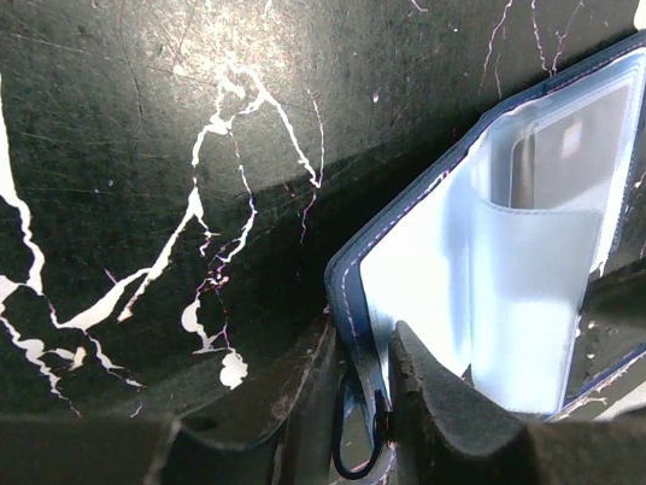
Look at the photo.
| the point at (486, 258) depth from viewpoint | 16.0 centimeters |
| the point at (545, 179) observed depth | 16.8 centimeters |
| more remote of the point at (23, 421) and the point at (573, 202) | The point at (573, 202) |
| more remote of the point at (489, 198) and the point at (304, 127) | The point at (489, 198) |
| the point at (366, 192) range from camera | 14.7 centimeters |
